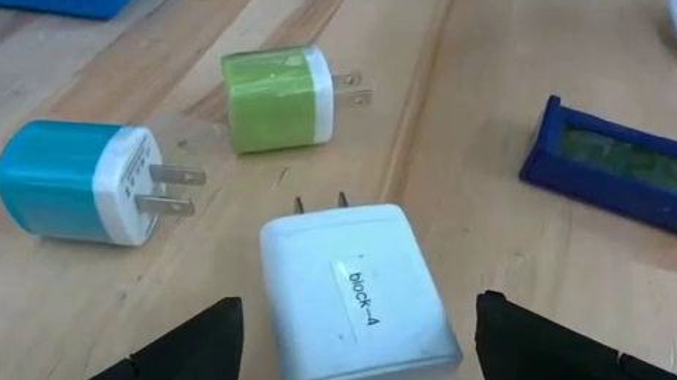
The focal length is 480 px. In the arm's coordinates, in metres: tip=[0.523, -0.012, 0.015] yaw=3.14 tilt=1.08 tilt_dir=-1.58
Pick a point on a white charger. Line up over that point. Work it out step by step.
White charger: pixel (371, 355)
Spot straight below the gripper: (371, 322)
Offset right in the image ≈ -0.001 m
Offset up in the image ≈ -0.012 m
Image right, in the arm's axes = (cos(yaw), sin(yaw)) = (cos(3.14), sin(3.14)) = (-1.000, 0.002)
Image up, in the arm's axes = (-sin(yaw), cos(yaw)) = (-0.002, -1.000)
Move = offset right × image right + offset up × image up = -0.001 × (-1.000, 0.002) + (-0.012) × (-0.002, -1.000) = (0.001, 0.012) m
Target = tip + move = (0.523, -0.012) + (0.001, 0.012) = (0.524, 0.000) m
Length of the move = √(0.001² + 0.012²) = 0.012 m
Lined up before the move (within 0.02 m)? 0.012 < 0.02, so yes
